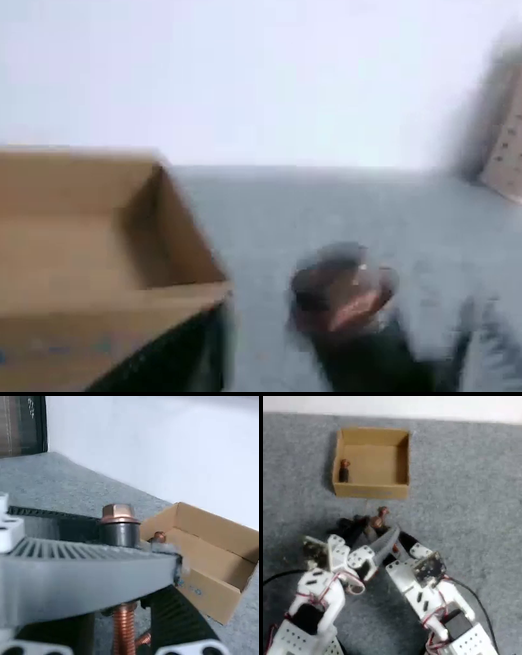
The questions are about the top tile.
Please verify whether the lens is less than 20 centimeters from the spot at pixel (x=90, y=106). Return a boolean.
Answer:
false
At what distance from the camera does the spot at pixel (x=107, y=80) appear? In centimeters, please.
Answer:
48.3 centimeters
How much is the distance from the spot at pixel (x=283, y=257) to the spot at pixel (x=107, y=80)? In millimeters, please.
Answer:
205 millimeters
